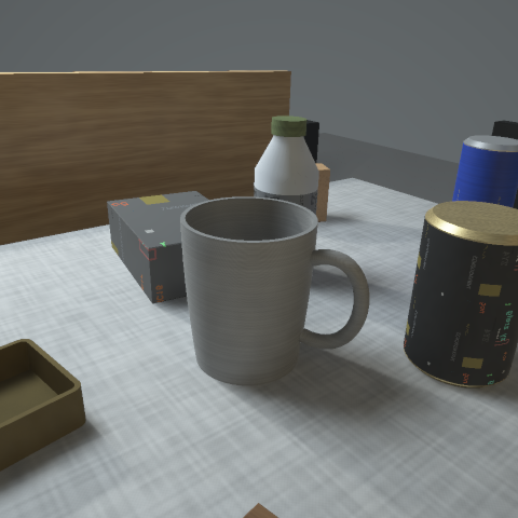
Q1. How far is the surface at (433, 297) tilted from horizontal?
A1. About 90°.

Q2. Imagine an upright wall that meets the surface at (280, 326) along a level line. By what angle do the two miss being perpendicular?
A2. About 86°.

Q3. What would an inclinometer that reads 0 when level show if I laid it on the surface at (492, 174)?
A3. About 90°.

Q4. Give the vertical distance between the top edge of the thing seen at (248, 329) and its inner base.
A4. About 101 mm.

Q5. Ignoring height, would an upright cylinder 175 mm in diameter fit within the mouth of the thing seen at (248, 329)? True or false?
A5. False.

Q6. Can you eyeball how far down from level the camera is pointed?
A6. About 24°.

